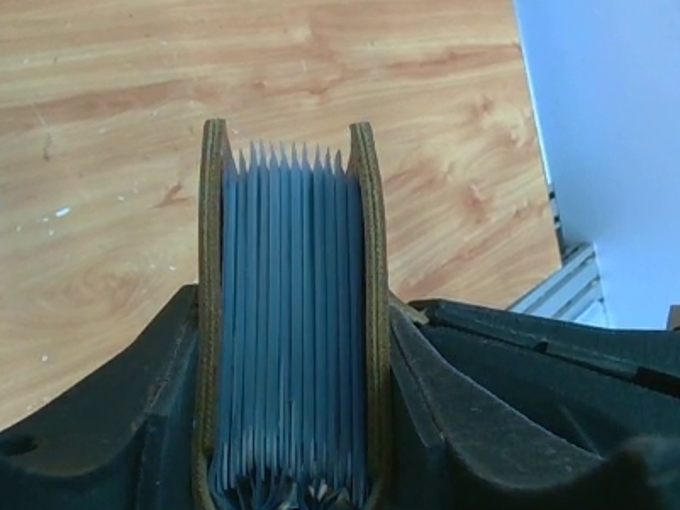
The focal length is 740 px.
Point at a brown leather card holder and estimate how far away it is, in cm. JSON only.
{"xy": [290, 260], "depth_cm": 11.9}
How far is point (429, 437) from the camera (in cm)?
7.9
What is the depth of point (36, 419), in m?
0.082
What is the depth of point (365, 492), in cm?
11.0
